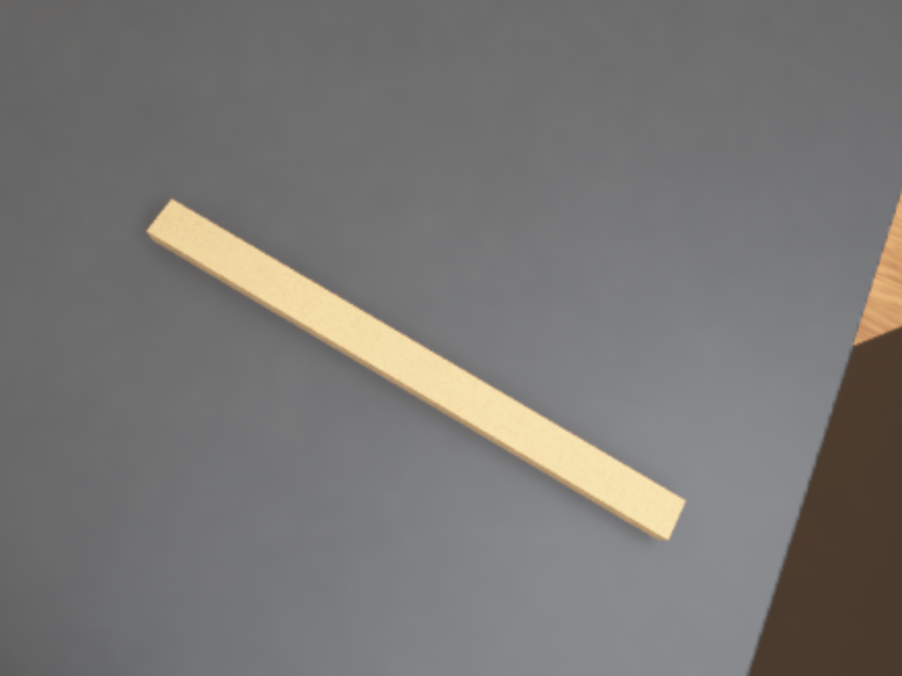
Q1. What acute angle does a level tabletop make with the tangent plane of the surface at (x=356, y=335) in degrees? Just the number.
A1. 0

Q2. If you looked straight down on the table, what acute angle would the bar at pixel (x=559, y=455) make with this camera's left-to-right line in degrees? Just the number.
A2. 30

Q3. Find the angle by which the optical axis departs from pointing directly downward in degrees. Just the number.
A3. 17

